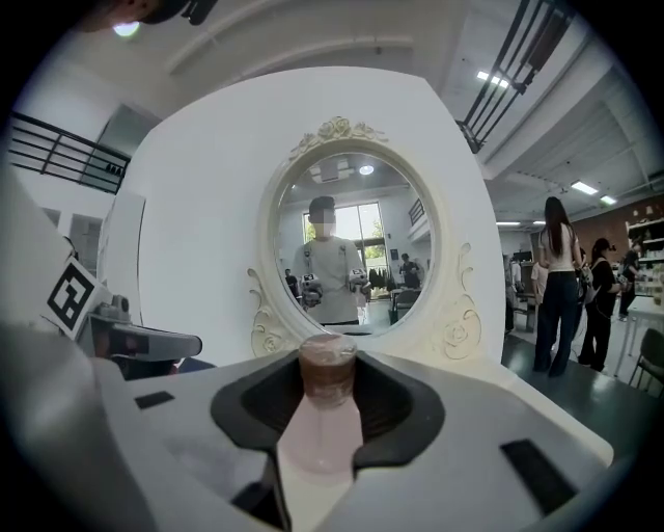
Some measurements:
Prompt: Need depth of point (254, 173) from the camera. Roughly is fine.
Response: 44 cm.

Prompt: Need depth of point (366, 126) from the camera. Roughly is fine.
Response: 35 cm.

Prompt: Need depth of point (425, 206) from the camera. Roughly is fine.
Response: 35 cm.

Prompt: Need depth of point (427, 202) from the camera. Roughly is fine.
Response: 34 cm.

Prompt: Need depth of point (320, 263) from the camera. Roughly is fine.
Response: 42 cm.

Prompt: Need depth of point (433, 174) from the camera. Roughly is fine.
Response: 34 cm.

